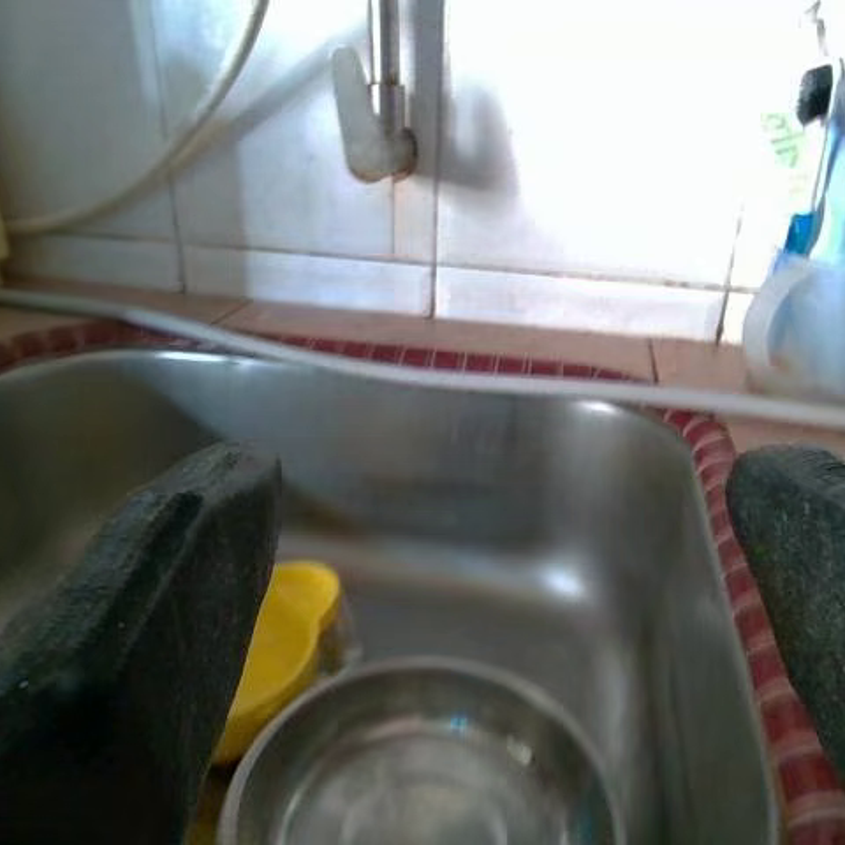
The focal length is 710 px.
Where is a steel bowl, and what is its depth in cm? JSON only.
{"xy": [414, 768], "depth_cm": 33.3}
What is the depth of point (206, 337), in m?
0.430
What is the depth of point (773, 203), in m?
0.421
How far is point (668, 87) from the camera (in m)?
0.406
